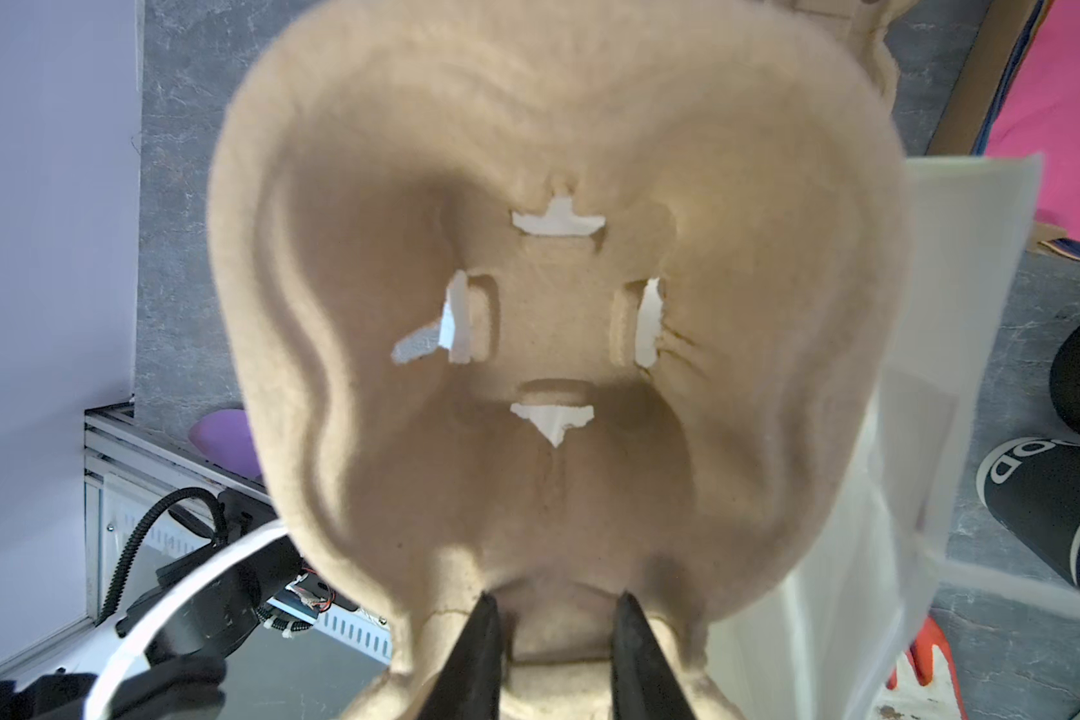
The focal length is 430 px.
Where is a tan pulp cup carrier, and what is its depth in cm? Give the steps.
Pixel: (415, 119)
Edge pixels: (242, 386), (873, 386)
Size in the image = 873 - 242 = 631 px
Real size ~ 10.3 cm
Depth = focal length * real size / size in the image = 430 * 10.3 / 631 = 7.0 cm
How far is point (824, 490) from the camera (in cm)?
7.6
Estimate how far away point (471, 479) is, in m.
0.10
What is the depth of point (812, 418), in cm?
7.3
